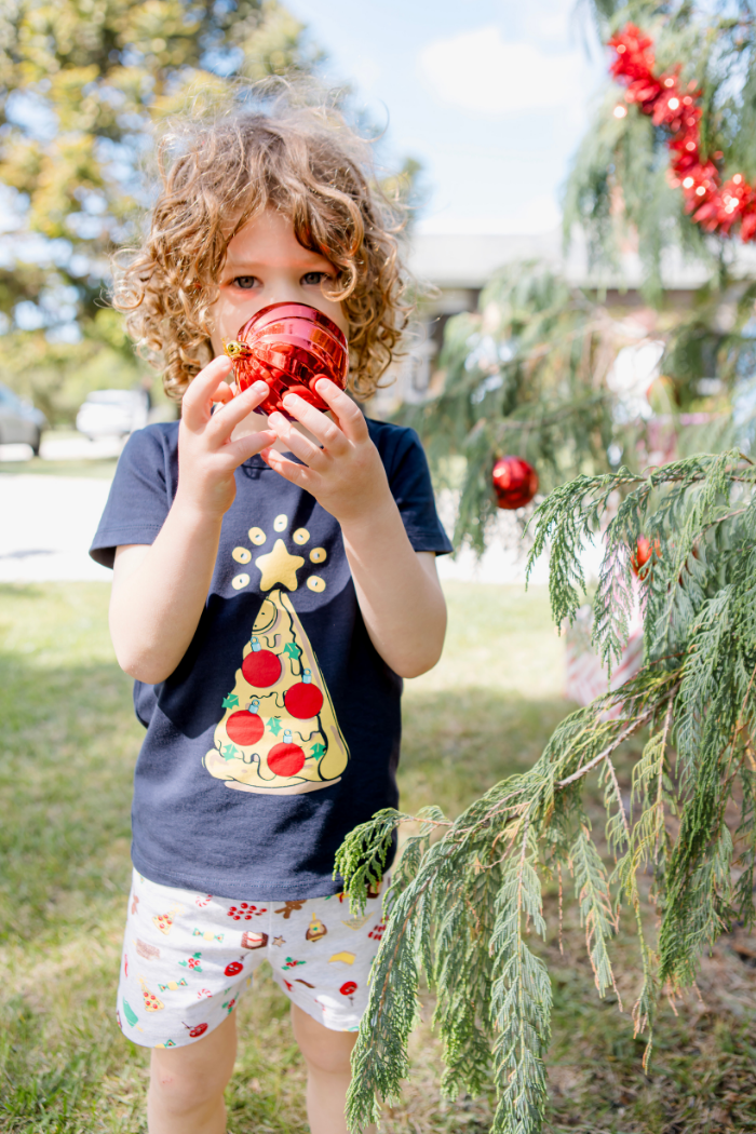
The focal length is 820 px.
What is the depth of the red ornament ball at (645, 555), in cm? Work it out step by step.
Opposite edges: (657, 538), (641, 580)
Actual size ≈ 5.3 cm
Apparent size = √((657 - 641)² + (580 - 538)²) = 45 px
Distance = focal length × actual size / apparent size = 820 × 5.3 / 45 = 96.6 cm
